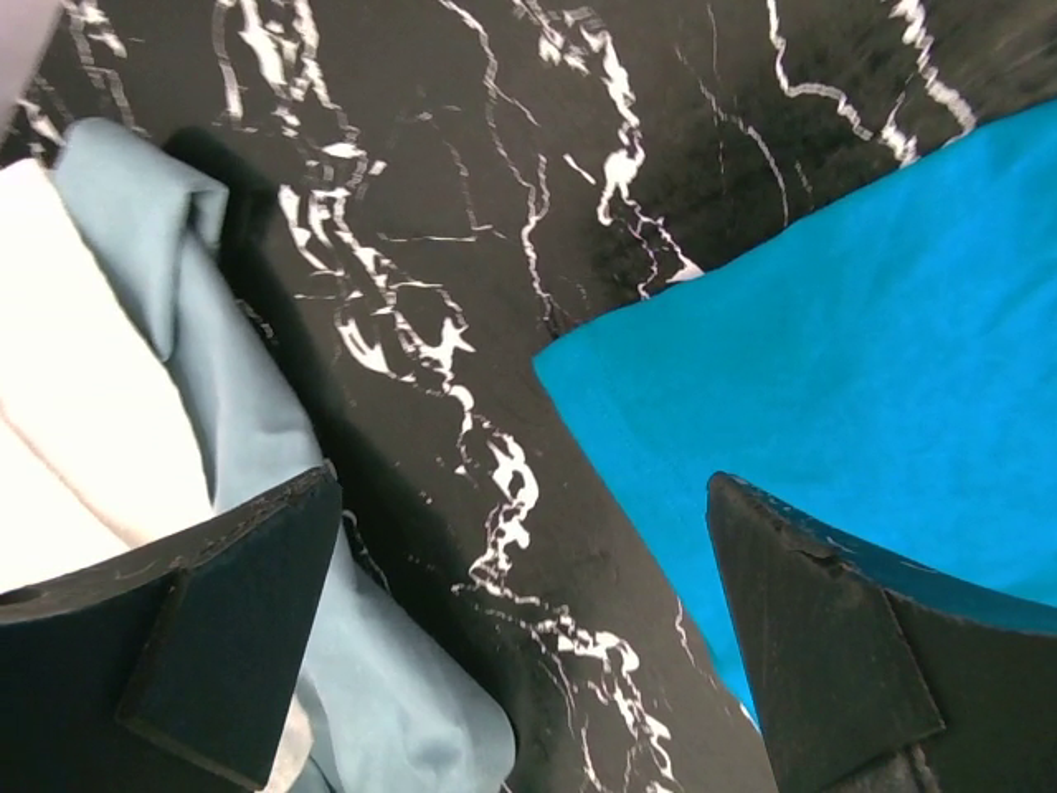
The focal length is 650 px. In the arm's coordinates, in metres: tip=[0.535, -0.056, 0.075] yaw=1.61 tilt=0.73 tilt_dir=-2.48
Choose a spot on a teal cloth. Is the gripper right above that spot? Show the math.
Teal cloth: pixel (861, 367)
Where the gripper would land: (614, 415)
Error right in the image ≈ 0.067 m
Error up in the image ≈ 0.023 m
Image right, in the arm's axes = (cos(yaw), sin(yaw)) = (cos(1.61), sin(1.61)) = (-0.039, 0.999)
Image up, in the arm's axes = (-sin(yaw), cos(yaw)) = (-0.999, -0.039)
Move = error right * image right + error up * image up = 0.067 * (-0.039, 0.999) + 0.023 * (-0.999, -0.039) = (-0.026, 0.066) m
Goal = tip + move = (0.535, -0.056) + (-0.026, 0.066) = (0.509, 0.010) m
Length of the move = sqrt((-0.026)^2 + 0.066^2) = 0.071 m
Lined up (within 0.02 m)? 0.071 >= 0.02, so no
